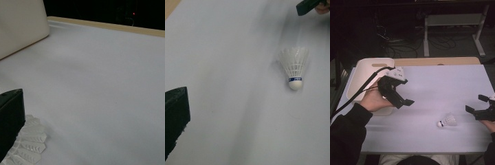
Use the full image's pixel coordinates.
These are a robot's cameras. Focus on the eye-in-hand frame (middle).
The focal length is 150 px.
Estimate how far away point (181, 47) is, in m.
0.392
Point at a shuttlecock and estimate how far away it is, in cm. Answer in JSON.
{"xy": [293, 67], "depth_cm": 29.1}
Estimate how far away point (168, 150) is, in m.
0.065
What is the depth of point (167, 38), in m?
0.410
